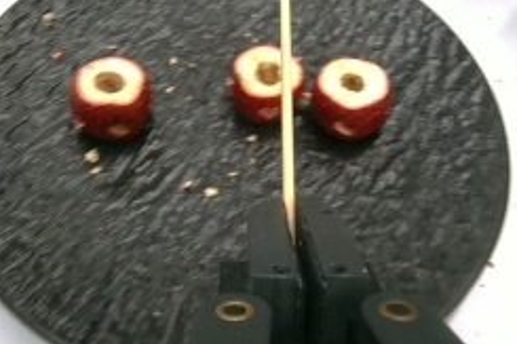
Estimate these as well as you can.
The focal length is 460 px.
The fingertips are 5.3 centimeters off the table.
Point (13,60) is 1.9 centimeters above the table.
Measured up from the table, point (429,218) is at 1.6 centimeters.
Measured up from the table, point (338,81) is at 2.8 centimeters.
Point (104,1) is 1.7 centimeters above the table.
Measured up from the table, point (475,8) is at 0.0 centimeters.
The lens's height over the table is 15.7 centimeters.
